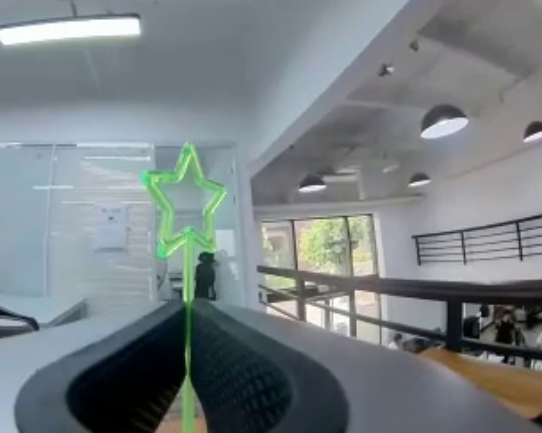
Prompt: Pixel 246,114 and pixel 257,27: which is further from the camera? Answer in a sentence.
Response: Of pixel 246,114 and pixel 257,27, the more distant from the viewpoint is pixel 246,114.

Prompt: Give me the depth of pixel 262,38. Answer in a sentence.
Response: In camera coordinates, pixel 262,38 has a depth of 2.35 meters.

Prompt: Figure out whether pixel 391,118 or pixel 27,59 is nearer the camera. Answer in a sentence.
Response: The nearer to the camera, of pixel 27,59 and pixel 391,118, is pixel 27,59.

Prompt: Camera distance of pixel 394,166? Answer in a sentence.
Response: The camera sees pixel 394,166 at a depth of 5.63 meters.

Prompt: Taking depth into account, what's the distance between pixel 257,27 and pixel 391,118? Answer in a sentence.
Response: A string stretched from pixel 257,27 to pixel 391,118 would measure 3.78 meters.

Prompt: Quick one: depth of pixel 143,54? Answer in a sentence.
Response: From the viewpoint of this photo, pixel 143,54 is 2.47 meters away.

